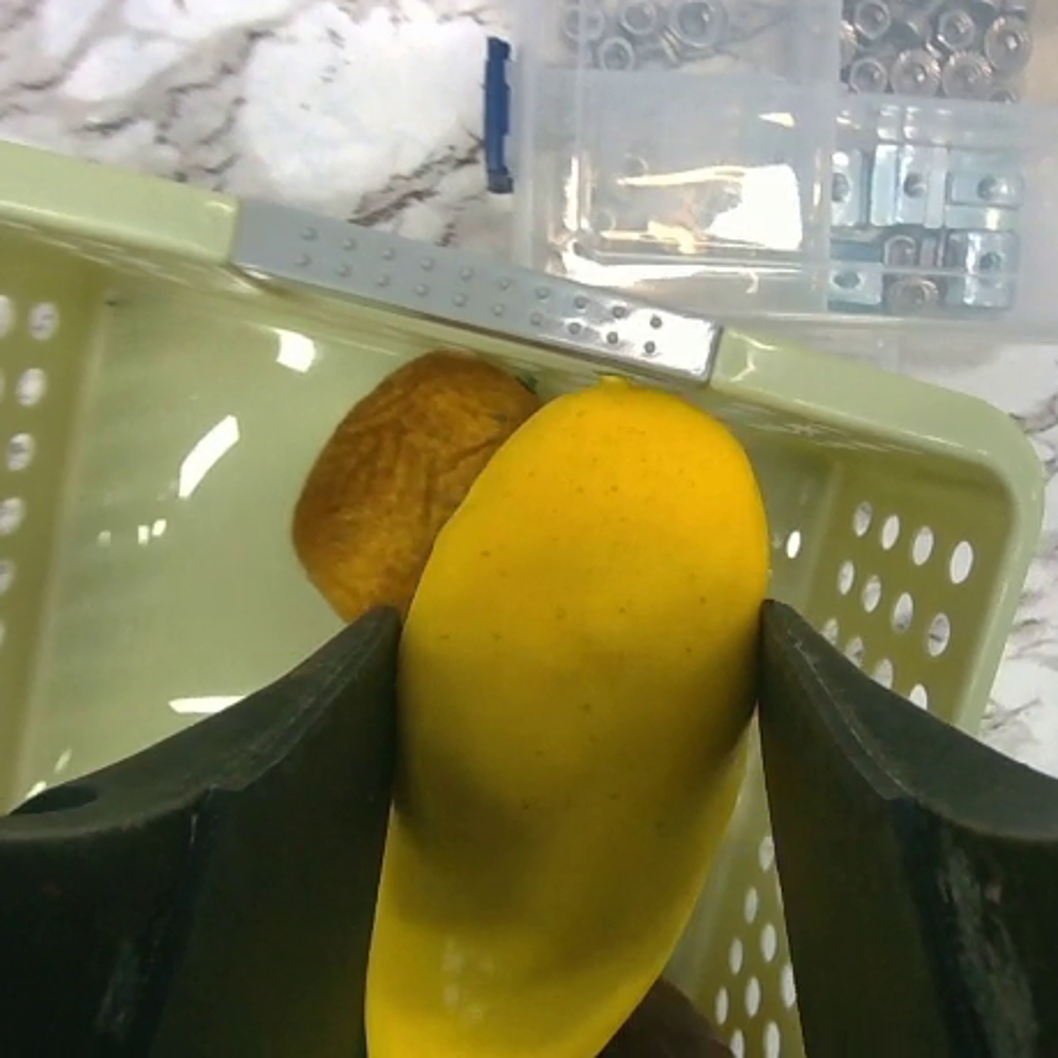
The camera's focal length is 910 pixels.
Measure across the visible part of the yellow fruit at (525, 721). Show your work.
True size ~ 5.0 cm
Edges: (399, 708), (743, 745)
Size in pixels = sqrt((743 - 399)**2 + (745 - 708)**2) = 346 px
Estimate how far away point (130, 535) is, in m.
0.226
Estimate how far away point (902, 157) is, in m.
0.201
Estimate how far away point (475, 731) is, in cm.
11.9
